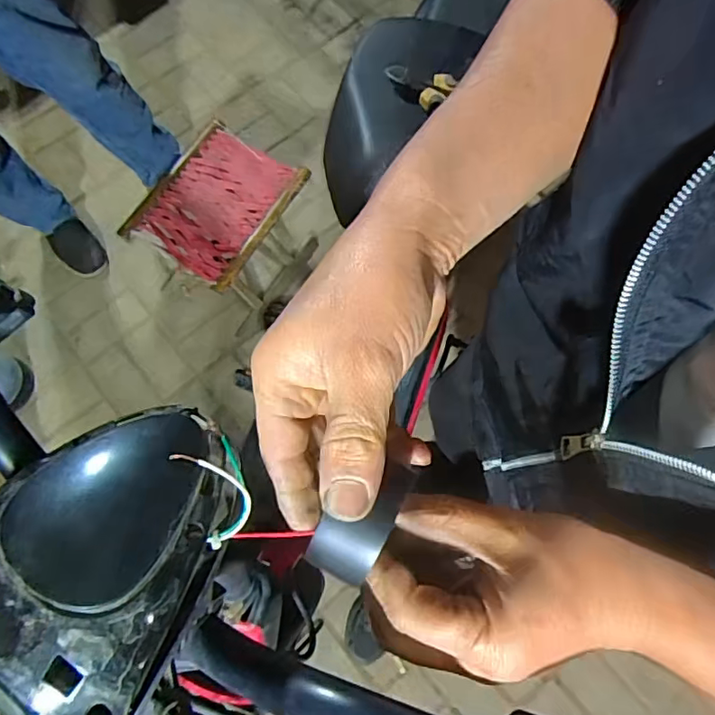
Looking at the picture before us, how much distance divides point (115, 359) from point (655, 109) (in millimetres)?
1253

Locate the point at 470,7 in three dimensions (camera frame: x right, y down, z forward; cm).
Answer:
(17.9, -55.4, 85.4)

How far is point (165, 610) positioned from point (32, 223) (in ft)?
4.137

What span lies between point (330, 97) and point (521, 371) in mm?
1272

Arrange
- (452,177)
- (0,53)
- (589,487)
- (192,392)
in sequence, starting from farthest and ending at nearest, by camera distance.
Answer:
1. (192,392)
2. (0,53)
3. (589,487)
4. (452,177)

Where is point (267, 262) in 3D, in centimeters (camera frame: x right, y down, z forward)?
(-22.0, -23.3, 131.9)

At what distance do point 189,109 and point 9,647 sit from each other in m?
1.487

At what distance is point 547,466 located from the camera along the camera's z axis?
14.03 inches

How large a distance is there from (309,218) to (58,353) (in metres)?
0.673

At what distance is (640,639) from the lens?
231 mm

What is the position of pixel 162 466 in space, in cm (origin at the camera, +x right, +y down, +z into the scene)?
(-7.9, 4.4, 22.0)

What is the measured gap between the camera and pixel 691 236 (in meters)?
0.206

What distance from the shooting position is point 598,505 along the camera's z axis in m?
0.295

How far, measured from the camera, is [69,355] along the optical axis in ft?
4.099

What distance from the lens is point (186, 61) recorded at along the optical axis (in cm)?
150.4

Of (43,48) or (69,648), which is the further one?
(43,48)

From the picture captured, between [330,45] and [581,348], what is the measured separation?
4.743 feet

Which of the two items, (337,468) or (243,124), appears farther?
(243,124)

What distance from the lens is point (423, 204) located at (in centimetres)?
22.3

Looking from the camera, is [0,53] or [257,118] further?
[257,118]

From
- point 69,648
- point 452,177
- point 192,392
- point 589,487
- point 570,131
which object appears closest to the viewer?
point 69,648

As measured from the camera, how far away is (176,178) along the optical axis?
107.8 centimetres

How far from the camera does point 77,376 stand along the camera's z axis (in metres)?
1.241
